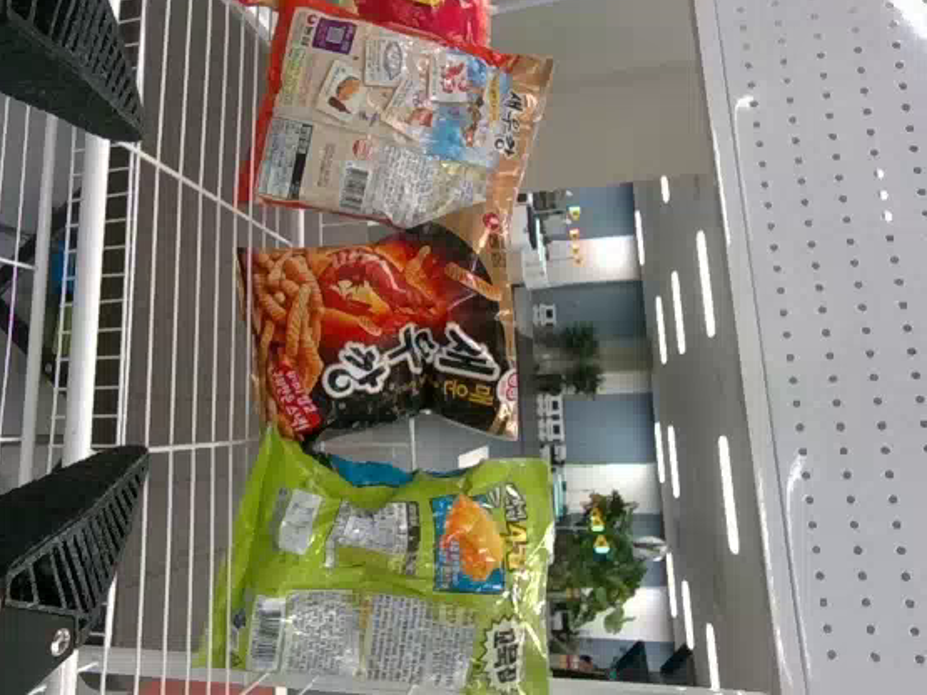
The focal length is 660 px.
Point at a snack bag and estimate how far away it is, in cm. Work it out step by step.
Location: (376, 573)
Endpoints: (233, 548), (545, 581)
Size in pixels = √((545 − 233)² + (581 − 548)²) = 314 px
True size ≈ 22.3 cm
Depth = focal length × true size ÷ size in pixels = 660 × 22.3 ÷ 314 = 46.9 cm
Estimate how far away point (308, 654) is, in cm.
44.5
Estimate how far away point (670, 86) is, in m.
1.592
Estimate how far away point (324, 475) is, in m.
0.460
